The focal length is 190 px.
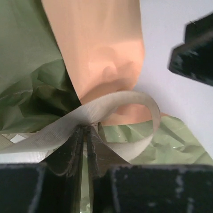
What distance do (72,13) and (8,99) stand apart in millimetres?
60

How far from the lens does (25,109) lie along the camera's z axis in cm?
11.5

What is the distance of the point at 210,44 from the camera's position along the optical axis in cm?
8.7

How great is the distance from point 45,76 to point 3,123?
3.8cm

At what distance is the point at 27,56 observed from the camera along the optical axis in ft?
0.33

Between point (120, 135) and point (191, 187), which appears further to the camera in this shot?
point (120, 135)

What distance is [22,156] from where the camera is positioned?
190 mm

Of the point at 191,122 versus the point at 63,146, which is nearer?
the point at 63,146

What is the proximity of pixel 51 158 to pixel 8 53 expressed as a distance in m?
0.06

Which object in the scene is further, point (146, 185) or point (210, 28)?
point (210, 28)

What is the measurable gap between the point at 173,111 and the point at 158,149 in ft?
0.24

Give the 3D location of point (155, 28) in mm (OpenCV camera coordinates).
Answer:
(56, -90, 226)

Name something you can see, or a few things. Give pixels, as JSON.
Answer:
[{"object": "cream ribbon", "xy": [119, 103]}]

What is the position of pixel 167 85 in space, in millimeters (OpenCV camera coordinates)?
(74, -25, 243)

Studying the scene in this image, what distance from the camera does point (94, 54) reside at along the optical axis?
118 mm

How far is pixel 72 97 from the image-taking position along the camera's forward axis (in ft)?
0.44

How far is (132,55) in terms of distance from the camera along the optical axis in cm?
13.5

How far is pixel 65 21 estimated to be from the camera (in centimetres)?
10.0
